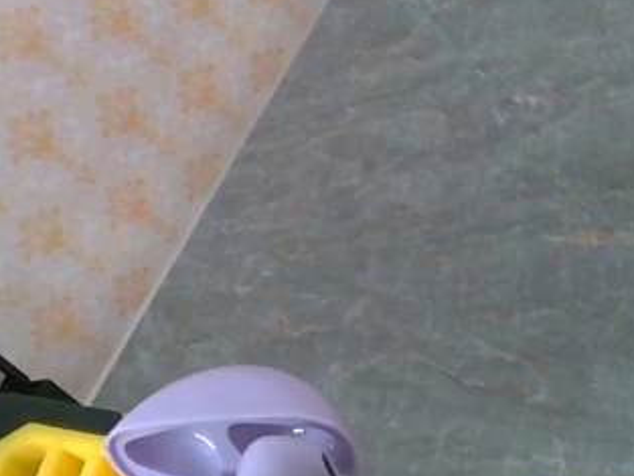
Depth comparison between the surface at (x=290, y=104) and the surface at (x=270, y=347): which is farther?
the surface at (x=290, y=104)
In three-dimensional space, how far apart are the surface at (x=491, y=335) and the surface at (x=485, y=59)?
24 cm
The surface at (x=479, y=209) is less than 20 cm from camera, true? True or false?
false
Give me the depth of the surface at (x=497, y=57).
61 cm
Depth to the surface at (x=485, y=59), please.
62 cm
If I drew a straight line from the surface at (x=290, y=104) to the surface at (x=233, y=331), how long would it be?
24 cm
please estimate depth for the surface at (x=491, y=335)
49 cm
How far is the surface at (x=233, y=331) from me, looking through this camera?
65 cm
